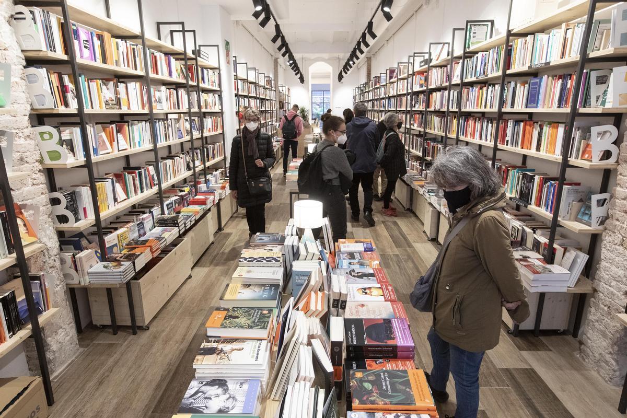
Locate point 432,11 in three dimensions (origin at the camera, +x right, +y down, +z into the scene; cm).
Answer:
(220, -366, 692)

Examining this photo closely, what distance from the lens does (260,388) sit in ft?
5.04

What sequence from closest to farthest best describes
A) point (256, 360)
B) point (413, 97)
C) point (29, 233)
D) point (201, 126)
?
point (256, 360) < point (29, 233) < point (201, 126) < point (413, 97)

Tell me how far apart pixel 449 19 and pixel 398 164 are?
2.47 metres

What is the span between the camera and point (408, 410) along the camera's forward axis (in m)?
1.51

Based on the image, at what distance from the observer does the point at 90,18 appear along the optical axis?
296 centimetres

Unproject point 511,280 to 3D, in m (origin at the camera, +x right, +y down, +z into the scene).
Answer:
(0.88, 0.32, 1.66)

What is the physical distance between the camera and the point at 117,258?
3.09 metres

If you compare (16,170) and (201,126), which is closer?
(16,170)

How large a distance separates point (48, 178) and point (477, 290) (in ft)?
9.94

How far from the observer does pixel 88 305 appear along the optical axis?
3.29 metres

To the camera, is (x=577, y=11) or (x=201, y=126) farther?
(x=201, y=126)

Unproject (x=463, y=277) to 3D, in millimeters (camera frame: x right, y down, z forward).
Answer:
(720, 328, 1794)

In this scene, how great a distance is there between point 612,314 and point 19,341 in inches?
145

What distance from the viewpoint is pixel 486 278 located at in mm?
1763

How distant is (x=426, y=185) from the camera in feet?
18.1

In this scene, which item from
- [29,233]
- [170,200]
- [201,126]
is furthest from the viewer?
[201,126]

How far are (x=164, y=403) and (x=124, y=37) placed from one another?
3.35 meters

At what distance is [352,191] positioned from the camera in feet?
19.7

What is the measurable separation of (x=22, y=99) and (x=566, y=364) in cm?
412

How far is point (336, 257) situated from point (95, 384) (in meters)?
1.93

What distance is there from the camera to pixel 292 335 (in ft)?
5.78

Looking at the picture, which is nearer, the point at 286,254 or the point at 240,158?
the point at 286,254
